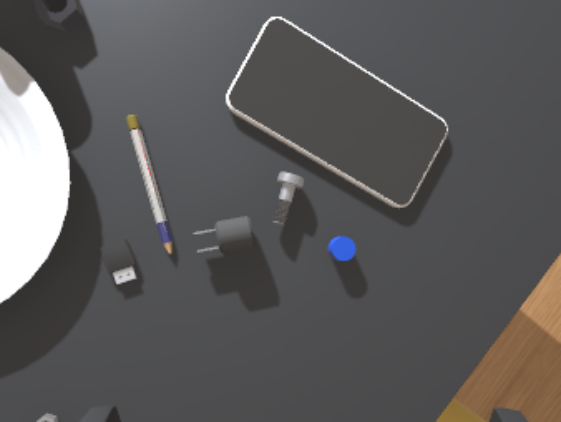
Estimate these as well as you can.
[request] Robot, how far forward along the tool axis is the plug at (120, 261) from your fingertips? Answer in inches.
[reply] 7.6 inches
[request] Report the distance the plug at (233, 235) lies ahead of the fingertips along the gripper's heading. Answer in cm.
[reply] 19.7 centimeters
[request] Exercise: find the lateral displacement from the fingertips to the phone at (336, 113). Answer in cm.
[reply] Right 2.4 centimeters
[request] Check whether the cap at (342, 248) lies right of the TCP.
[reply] Yes
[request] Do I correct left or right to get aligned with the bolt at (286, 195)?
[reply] Left
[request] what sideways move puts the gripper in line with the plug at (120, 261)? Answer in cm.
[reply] Left 12.9 centimeters
